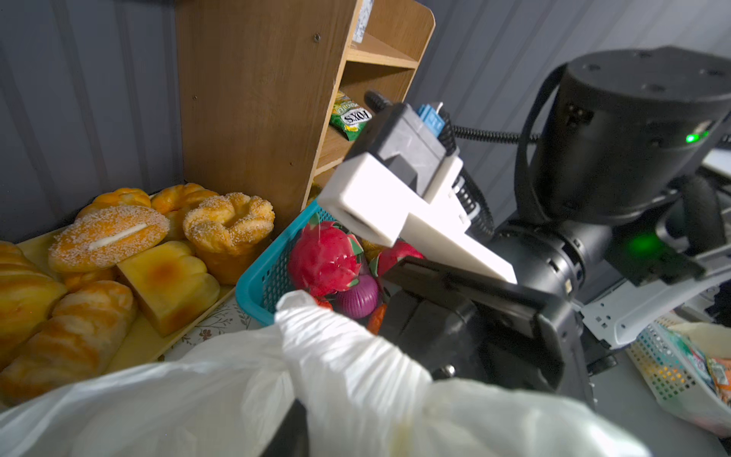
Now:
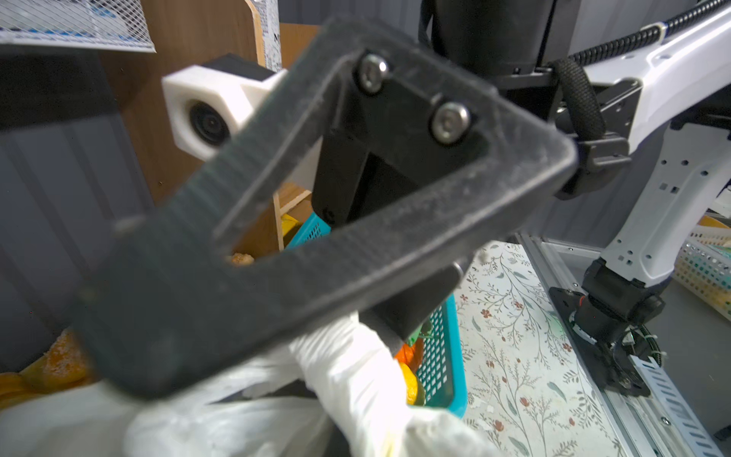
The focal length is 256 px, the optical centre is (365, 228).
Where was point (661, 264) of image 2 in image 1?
[628, 335]
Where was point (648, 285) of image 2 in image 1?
[612, 347]
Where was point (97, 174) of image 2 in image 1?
[136, 66]
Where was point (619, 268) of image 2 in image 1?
[594, 327]
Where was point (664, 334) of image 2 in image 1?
[599, 385]
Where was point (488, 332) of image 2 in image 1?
hidden
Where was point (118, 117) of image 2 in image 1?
[171, 12]
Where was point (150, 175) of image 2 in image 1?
[187, 85]
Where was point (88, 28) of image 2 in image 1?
out of view
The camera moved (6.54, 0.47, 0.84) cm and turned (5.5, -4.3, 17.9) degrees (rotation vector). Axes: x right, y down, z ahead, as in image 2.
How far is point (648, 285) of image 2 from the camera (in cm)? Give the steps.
Same point in image 1: (612, 347)
Lens distortion: small, but non-square pixels can throw off triangulation
Depth by eye ≈ 35.0 cm
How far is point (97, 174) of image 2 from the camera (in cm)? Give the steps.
Same point in image 1: (136, 66)
Lens distortion: small, but non-square pixels can throw off triangulation
Depth by eye ≈ 36.5 cm
